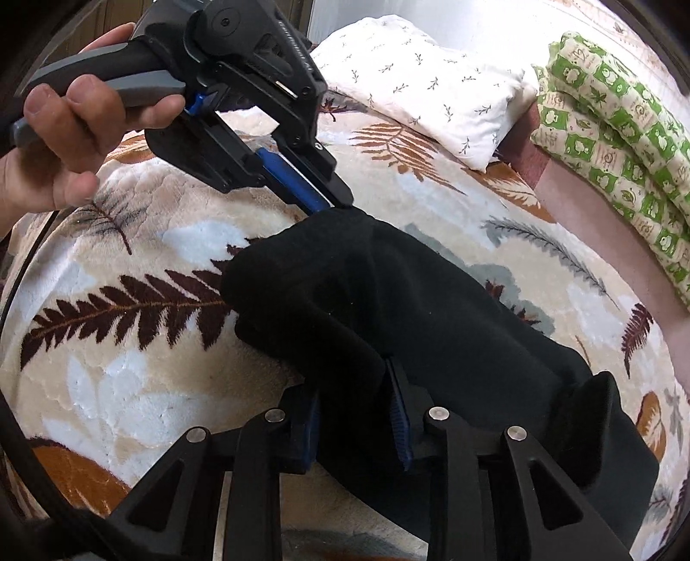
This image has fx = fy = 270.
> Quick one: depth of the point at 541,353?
Approx. 13.8 cm.
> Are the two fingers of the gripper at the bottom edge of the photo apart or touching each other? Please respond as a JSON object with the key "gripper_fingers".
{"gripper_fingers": "apart"}
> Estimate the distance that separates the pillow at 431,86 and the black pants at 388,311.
Approx. 34.4 cm.
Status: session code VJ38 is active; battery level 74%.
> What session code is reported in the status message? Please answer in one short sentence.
The reported session code is VJ38.
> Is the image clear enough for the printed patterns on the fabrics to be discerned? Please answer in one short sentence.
Yes, the image is clear enough for the printed patterns to be discerned.
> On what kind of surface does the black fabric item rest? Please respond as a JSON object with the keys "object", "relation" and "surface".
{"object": "black fabric item", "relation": "on", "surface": "cream-coloured cover with a leaf pattern"}
